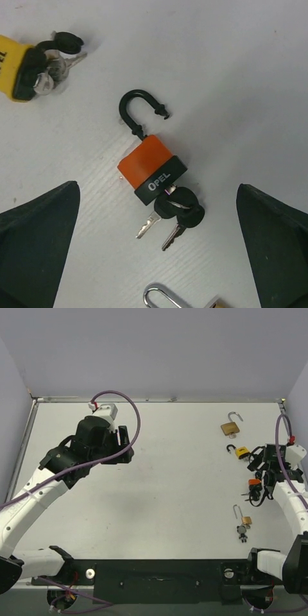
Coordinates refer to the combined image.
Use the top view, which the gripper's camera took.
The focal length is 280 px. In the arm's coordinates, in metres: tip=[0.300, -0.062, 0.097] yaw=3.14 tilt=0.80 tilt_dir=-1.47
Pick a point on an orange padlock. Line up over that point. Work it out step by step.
Orange padlock: pixel (152, 169)
Spot straight below the gripper: (169, 169)
Gap right in the picture ≈ -0.013 m
Gap up in the picture ≈ -0.001 m
Picture right, in the arm's axes = (cos(yaw), sin(yaw)) = (cos(3.14), sin(3.14)) = (-1.000, 0.002)
Picture up, in the arm's axes = (-sin(yaw), cos(yaw)) = (-0.002, -1.000)
Move = gap right × picture right + gap up × picture up = -0.013 × (-1.000, 0.002) + (-0.001) × (-0.002, -1.000) = (0.013, 0.001) m
Target = tip + move = (0.300, -0.062) + (0.013, 0.001) = (0.313, -0.061) m
Length of the move = √(0.013² + 0.001²) = 0.013 m
Lined up before the move (within 0.02 m)? 0.013 < 0.02, so yes
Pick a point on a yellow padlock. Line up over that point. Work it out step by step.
Yellow padlock: pixel (5, 64)
Spot straight below the gripper: (169, 169)
Gap right in the picture ≈ -0.133 m
Gap up in the picture ≈ 0.085 m
Picture right, in the arm's axes = (cos(yaw), sin(yaw)) = (cos(3.14), sin(3.14)) = (-1.000, 0.002)
Picture up, in the arm's axes = (-sin(yaw), cos(yaw)) = (-0.002, -1.000)
Move = gap right × picture right + gap up × picture up = -0.133 × (-1.000, 0.002) + 0.085 × (-0.002, -1.000) = (0.133, -0.085) m
Target = tip + move = (0.300, -0.062) + (0.133, -0.085) = (0.433, -0.147) m
Length of the move = √(0.133² + (-0.085)²) = 0.158 m
Lined up before the move (within 0.02 m)? 0.158 ≥ 0.02, so no
